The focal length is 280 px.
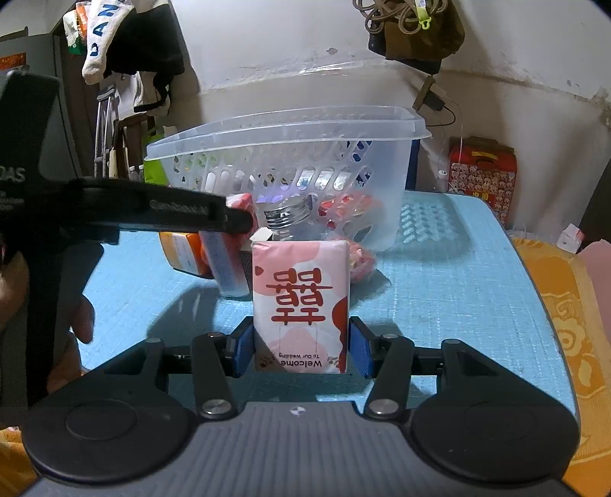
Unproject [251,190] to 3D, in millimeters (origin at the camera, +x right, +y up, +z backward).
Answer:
(-45, 59, -248)

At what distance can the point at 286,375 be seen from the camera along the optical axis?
0.538 ft

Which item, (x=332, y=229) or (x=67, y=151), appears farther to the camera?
(x=67, y=151)

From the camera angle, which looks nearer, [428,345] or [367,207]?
[428,345]

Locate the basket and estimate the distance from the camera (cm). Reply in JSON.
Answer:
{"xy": [290, 126], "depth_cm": 19.6}

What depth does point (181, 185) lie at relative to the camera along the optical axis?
0.265 meters

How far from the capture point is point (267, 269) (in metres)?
0.119

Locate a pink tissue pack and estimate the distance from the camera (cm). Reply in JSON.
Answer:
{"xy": [302, 302], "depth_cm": 11.8}

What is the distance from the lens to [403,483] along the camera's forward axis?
34mm

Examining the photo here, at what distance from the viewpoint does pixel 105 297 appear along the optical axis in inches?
9.64

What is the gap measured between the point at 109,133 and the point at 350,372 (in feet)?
5.674

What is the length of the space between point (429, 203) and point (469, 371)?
317 mm

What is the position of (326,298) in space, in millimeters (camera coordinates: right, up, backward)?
(10, -18, -117)

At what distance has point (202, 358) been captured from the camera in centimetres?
7.9

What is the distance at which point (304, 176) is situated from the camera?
0.227 meters

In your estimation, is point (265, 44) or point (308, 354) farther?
point (265, 44)

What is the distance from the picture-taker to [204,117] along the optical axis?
3.581 ft

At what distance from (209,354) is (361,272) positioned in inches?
5.96

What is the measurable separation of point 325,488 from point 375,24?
86.6 cm
